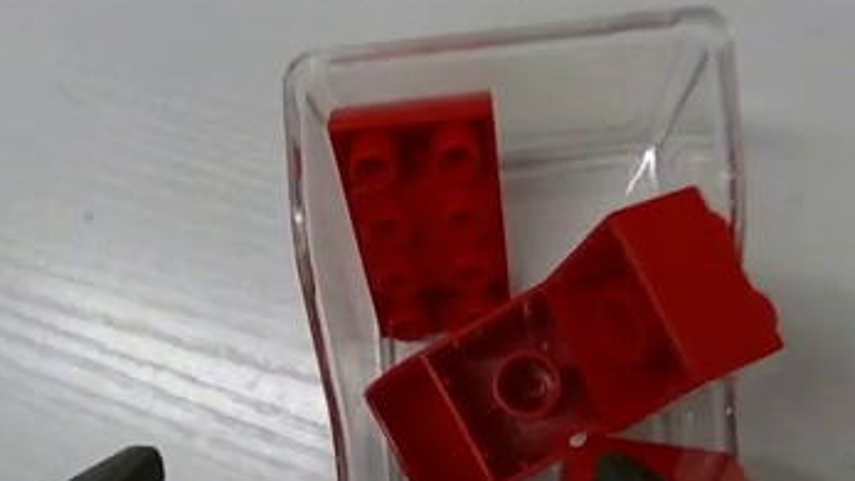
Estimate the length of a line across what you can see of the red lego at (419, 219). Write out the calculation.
True size ≈ 3.0 cm
Endpoints: (353, 226), (500, 211)
Size in pixels = √((500 − 353)² + (226 − 211)²) = 148 px
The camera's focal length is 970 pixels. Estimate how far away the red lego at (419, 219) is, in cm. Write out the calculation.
Distance = focal length × true size ÷ size in pixels = 970 × 3.0 ÷ 148 = 19.7 cm
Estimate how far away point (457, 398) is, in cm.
18.8
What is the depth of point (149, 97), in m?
0.25
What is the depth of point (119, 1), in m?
0.25
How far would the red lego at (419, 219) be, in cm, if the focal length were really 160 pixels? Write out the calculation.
Distance = focal length × true size ÷ size in pixels = 160 × 3.0 ÷ 148 = 3.2 cm
